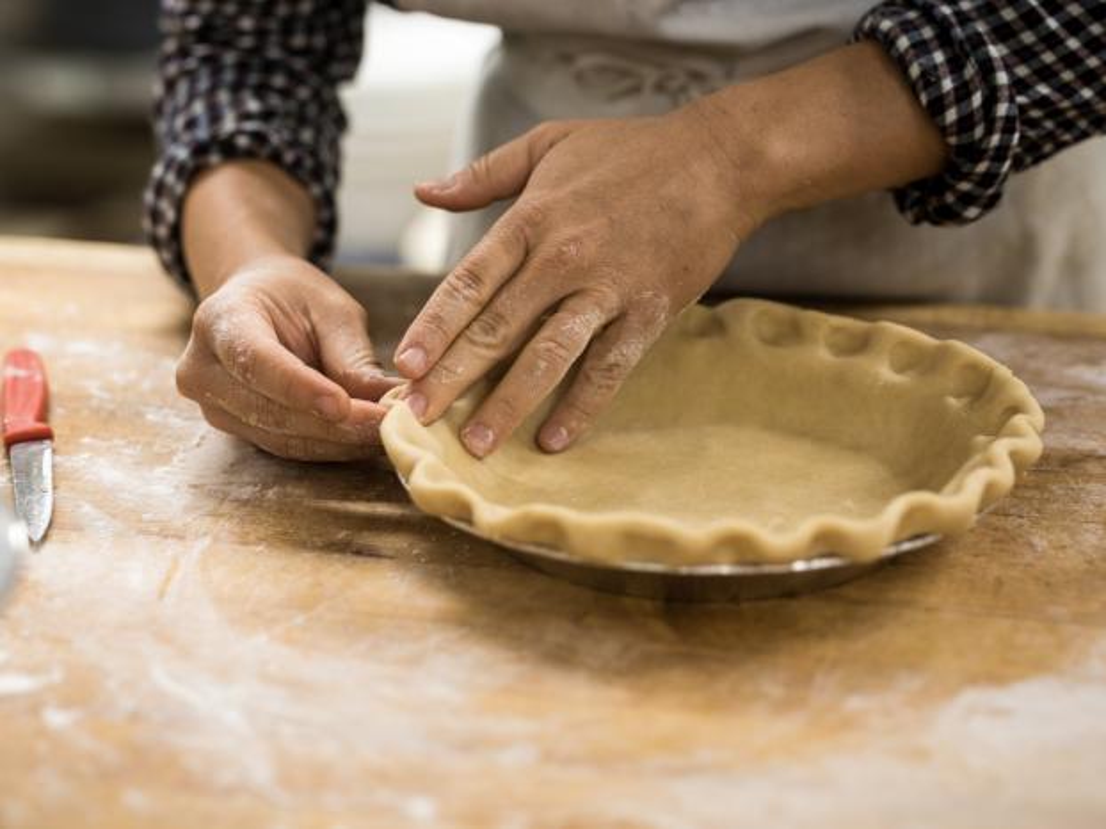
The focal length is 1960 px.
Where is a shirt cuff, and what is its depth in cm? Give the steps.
Location: (221, 152)
Opposite edges: (144, 201), (336, 175)
Apparent span = sqrt((336 - 144)^2 + (201 - 175)^2) = 194 px
Real span: about 9.0 cm
Distance from the camera = focal length * real span / apparent span = 1960 * 9.0 / 194 = 90.9 cm
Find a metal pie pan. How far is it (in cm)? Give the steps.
Location: (696, 577)
Opposite edges: (397, 475), (936, 539)
Apparent span = sqrt((936 - 397)^2 + (539 - 475)^2) = 543 px
Real span: about 18.6 cm
Distance from the camera = focal length * real span / apparent span = 1960 * 18.6 / 543 = 67.1 cm
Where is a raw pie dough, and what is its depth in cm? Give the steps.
Location: (745, 449)
Opposite edges: (409, 486), (1039, 411)
Apparent span = sqrt((1039 - 409)^2 + (486 - 411)^2) = 634 px
Real span: about 24.4 cm
Distance from the camera = focal length * real span / apparent span = 1960 * 24.4 / 634 = 75.4 cm
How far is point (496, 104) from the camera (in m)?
0.964
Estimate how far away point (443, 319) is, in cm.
73.3
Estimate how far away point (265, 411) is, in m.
0.754
